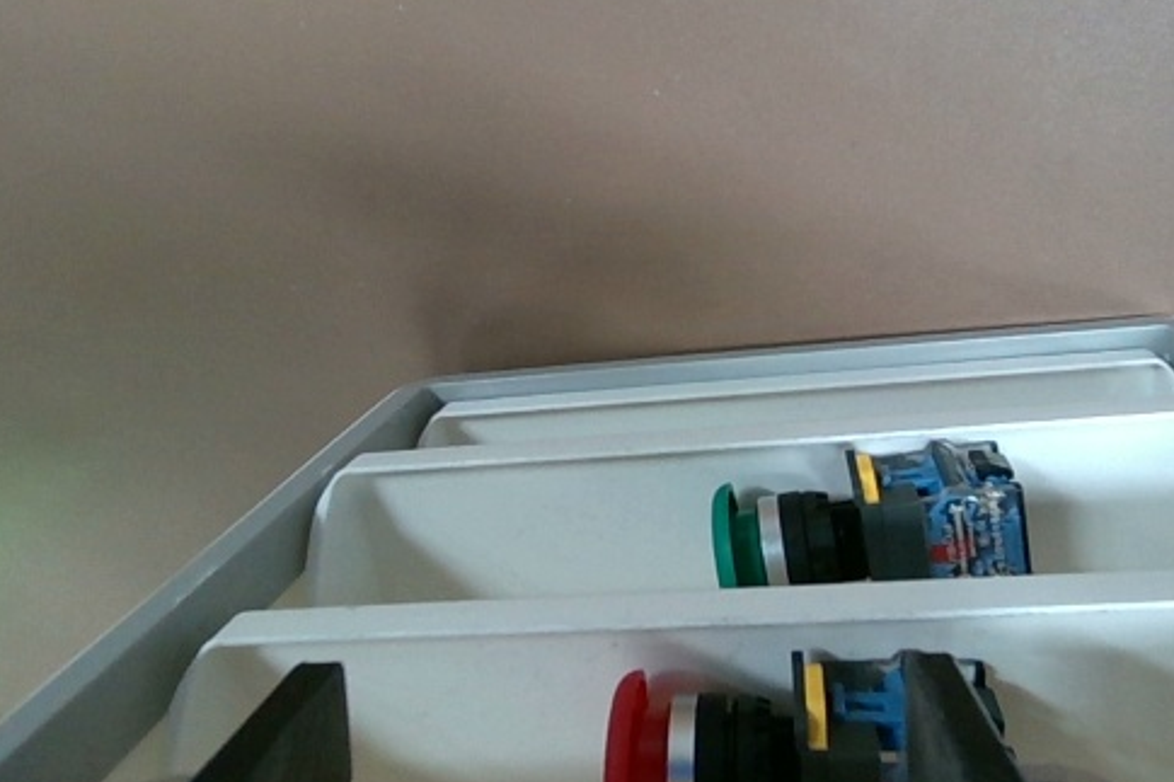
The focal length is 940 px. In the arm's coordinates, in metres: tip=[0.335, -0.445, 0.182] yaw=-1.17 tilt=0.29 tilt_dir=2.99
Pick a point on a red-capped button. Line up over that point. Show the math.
Red-capped button: at (741, 749)
Going straight down, the gripper lands at: (628, 679)
Error right in the image ≈ 0.019 m
Error up in the image ≈ -0.019 m
Image right, in the arm's axes = (cos(yaw), sin(yaw)) = (cos(-1.17), sin(-1.17)) = (0.390, -0.921)
Image up, in the arm's axes = (-sin(yaw), cos(yaw)) = (0.921, 0.390)
Move = error right × image right + error up × image up = 0.019 × (0.390, -0.921) + (-0.019) × (0.921, 0.390) = (-0.010, -0.025) m
New position = tip + move = (0.335, -0.445) + (-0.010, -0.025) = (0.325, -0.470) m
Length of the move = √((-0.010)² + (-0.025)²) = 0.027 m
Lined up to begin with (within 0.02 m)? 0.027 ≥ 0.02, so no
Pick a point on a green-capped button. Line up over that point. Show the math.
Green-capped button: at (865, 533)
Going straight down, the gripper lands at: (628, 679)
Error right in the image ≈ 0.043 m
Error up in the image ≈ -0.008 m, after correcting for the viewing angle (in raw pixels, the point is above the landing spot)
Image right, in the arm's axes = (cos(yaw), sin(yaw)) = (cos(-1.17), sin(-1.17)) = (0.390, -0.921)
Image up, in the arm's axes = (-sin(yaw), cos(yaw)) = (0.921, 0.390)
Move = error right × image right + error up × image up = 0.043 × (0.390, -0.921) + (-0.008) × (0.921, 0.390) = (0.009, -0.043) m
New position = tip + move = (0.335, -0.445) + (0.009, -0.043) = (0.344, -0.488) m
Length of the move = √(0.009² + (-0.043)²) = 0.044 m
Lined up to begin with (within 0.02 m)? 0.044 ≥ 0.02, so no
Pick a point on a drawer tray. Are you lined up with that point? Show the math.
Drawer tray: at (465, 703)
Going straight down, the gripper lands at: (628, 679)
Error right in the image ≈ -0.044 m
Error up in the image ≈ -0.031 m
Image right, in the arm's axes = (cos(yaw), sin(yaw)) = (cos(-1.17), sin(-1.17)) = (0.390, -0.921)
Image up, in the arm's axes = (-sin(yaw), cos(yaw)) = (0.921, 0.390)
Move = error right × image right + error up × image up = -0.044 × (0.390, -0.921) + (-0.031) × (0.921, 0.390) = (-0.046, 0.028) m
New position = tip + move = (0.335, -0.445) + (-0.046, 0.028) = (0.289, -0.417) m
Length of the move = √((-0.046)² + 0.028²) = 0.054 m
Lined up (within 0.02 m)? 0.054 ≥ 0.02, so no
